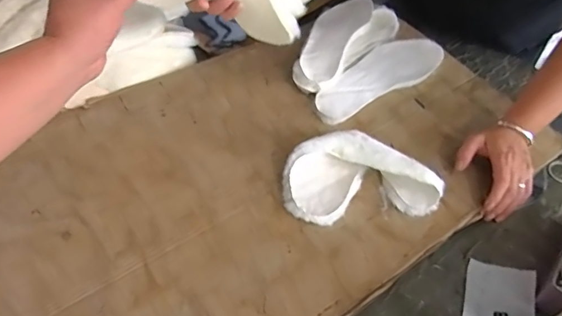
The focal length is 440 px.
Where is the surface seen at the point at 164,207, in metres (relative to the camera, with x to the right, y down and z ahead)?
(-0.155, 0.065, 0.588)

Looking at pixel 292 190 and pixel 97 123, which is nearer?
pixel 292 190

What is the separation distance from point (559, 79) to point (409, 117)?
0.217 meters

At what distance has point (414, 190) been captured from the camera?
1.964 ft

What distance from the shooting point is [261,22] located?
0.592 meters

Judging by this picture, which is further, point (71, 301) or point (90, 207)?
point (90, 207)

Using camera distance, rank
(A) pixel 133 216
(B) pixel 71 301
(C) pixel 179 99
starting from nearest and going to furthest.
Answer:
(B) pixel 71 301
(A) pixel 133 216
(C) pixel 179 99

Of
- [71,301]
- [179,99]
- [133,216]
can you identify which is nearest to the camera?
[71,301]

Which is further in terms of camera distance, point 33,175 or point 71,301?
point 33,175

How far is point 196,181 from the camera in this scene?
61.8 cm

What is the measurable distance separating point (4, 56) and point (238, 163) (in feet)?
1.092

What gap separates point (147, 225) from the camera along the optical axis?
56.9 cm

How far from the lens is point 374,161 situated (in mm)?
586

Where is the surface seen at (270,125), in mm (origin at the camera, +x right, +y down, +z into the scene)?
(-16, -51, 689)

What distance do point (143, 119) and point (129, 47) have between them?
0.395ft

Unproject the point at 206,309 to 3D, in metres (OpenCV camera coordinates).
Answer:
(-0.084, 0.172, 0.504)

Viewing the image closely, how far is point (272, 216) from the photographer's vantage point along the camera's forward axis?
58.7cm

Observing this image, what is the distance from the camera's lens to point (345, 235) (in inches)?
22.59

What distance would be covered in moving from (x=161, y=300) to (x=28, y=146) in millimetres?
306

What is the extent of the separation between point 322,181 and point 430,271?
18.3 centimetres

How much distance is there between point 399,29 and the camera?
2.763ft

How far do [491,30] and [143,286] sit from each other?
76.4 centimetres

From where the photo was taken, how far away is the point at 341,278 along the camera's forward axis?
53.7 centimetres
